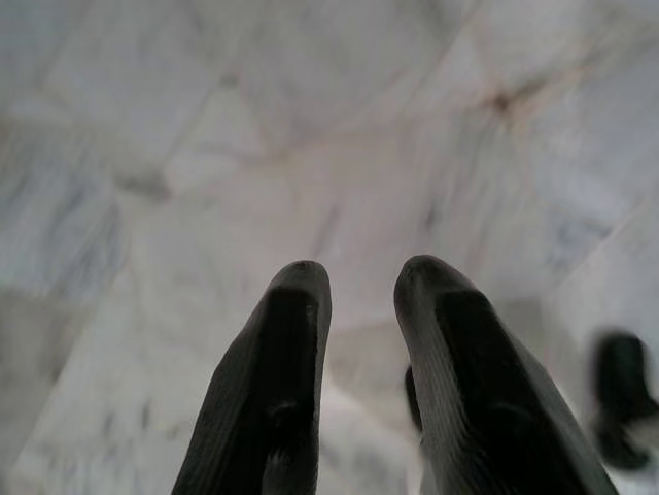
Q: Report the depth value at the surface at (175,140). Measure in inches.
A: Roughly 32 inches.
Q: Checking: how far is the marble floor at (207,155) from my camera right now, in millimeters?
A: 804 millimeters from the camera.
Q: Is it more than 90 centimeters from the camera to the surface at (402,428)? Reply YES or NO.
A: NO.
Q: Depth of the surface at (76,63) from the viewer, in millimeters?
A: I'd estimate 854 millimeters.
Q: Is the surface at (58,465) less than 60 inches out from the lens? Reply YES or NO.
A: YES.
